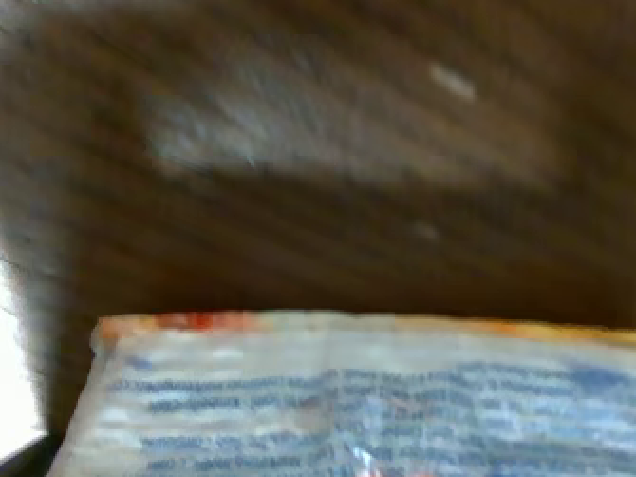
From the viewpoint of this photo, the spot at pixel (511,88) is 0.061 m away.
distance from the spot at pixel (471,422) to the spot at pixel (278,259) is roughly 0.029 m
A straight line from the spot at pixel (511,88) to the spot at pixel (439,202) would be 0.015 m long.
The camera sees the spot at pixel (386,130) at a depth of 0.064 m.
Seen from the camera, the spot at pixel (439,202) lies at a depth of 0.069 m.
